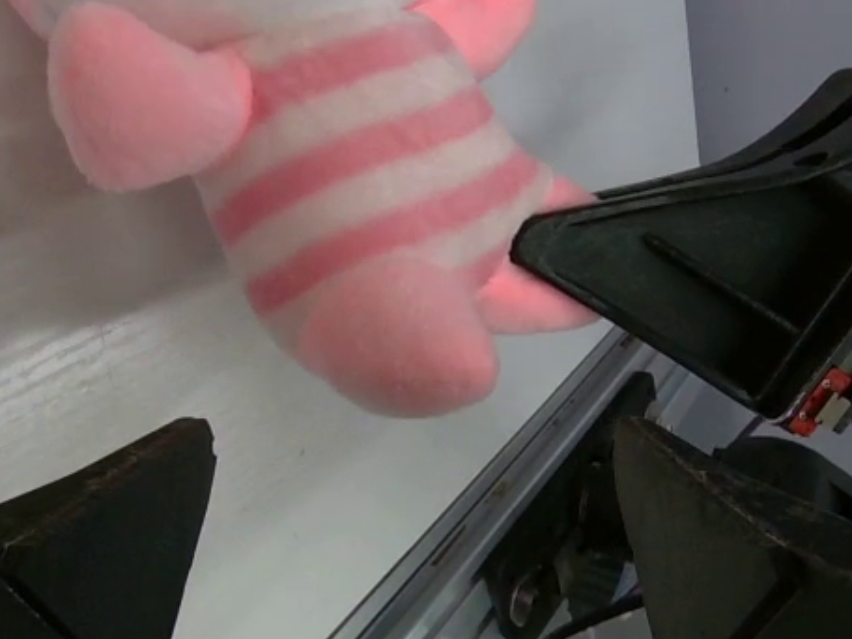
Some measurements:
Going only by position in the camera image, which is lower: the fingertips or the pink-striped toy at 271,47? The fingertips
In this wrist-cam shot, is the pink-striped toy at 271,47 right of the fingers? No
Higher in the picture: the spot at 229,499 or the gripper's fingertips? The gripper's fingertips
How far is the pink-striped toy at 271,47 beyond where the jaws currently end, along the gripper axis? 0.063 m
